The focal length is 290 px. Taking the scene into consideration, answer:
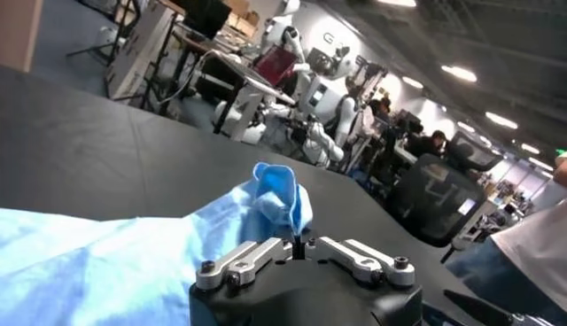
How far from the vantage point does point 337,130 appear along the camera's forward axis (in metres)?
2.007

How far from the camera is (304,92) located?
7.010 ft

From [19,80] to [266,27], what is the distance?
2.787m

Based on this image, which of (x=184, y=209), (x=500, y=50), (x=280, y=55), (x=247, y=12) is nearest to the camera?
(x=184, y=209)

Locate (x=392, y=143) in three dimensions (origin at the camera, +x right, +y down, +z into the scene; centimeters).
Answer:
(121.3, -22.3, 322.8)

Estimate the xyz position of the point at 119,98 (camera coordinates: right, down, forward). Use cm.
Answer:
(-124.4, -49.3, 218.5)

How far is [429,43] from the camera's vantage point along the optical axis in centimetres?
525.2

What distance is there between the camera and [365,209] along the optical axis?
73.4 cm

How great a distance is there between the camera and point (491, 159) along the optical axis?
61.08 inches

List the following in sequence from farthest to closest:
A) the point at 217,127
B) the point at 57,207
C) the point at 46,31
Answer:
the point at 46,31 → the point at 217,127 → the point at 57,207

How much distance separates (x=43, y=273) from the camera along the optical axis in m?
0.209

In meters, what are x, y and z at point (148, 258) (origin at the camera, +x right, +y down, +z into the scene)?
(-0.122, 0.084, 0.260)

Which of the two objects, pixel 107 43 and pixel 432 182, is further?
pixel 107 43

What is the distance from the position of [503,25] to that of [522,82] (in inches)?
44.39

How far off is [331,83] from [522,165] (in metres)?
4.636

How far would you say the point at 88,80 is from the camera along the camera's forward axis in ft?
8.080

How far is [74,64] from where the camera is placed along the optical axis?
258.9cm

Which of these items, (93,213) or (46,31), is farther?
(46,31)

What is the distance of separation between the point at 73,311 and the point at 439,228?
1615mm

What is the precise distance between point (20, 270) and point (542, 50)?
17.086 feet

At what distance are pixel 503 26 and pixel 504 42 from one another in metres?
0.290

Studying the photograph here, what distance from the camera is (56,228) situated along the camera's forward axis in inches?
9.87

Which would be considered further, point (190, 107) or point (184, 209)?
point (190, 107)
